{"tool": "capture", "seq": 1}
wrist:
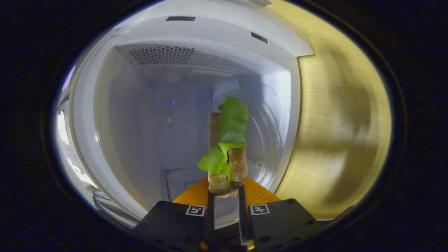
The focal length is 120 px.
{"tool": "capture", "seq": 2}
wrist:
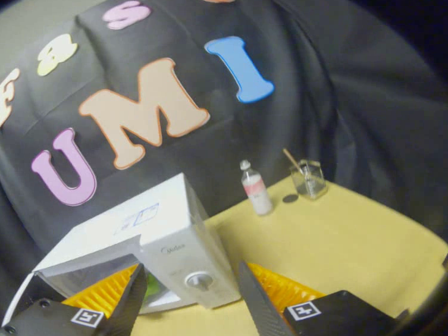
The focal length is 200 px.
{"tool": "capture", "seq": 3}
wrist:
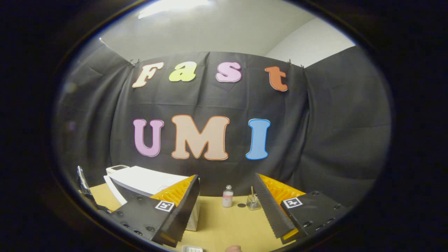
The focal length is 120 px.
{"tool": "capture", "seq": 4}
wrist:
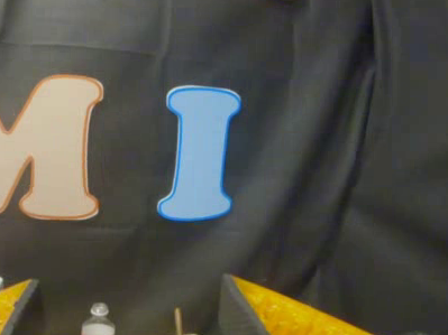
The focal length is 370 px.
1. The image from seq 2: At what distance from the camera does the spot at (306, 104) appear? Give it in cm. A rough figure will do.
~67 centimetres.
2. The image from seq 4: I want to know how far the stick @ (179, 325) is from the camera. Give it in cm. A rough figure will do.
~64 centimetres.
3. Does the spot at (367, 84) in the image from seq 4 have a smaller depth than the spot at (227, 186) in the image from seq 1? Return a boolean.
False
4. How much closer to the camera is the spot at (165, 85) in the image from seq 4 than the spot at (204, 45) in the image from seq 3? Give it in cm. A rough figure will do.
74 centimetres.
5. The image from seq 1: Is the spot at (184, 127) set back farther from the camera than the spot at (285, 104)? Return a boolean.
True
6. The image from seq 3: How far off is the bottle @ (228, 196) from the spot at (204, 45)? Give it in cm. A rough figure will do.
~233 centimetres.
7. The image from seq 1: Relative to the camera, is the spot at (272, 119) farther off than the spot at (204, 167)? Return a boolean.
True
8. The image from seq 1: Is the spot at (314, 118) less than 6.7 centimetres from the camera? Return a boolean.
False
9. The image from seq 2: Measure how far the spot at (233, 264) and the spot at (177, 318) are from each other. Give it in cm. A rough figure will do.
~20 centimetres.
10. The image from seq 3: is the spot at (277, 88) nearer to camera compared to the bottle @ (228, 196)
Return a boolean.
False
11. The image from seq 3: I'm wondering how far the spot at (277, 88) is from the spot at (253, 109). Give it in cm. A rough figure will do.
~29 centimetres.
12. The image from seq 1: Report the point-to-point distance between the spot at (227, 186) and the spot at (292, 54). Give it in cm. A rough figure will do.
~20 centimetres.
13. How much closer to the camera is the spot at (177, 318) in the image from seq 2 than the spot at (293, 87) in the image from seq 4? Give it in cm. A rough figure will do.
52 centimetres.
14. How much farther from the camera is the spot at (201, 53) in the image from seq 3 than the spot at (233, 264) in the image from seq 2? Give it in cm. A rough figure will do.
35 centimetres.
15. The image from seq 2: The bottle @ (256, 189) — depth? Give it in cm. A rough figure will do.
~55 centimetres.
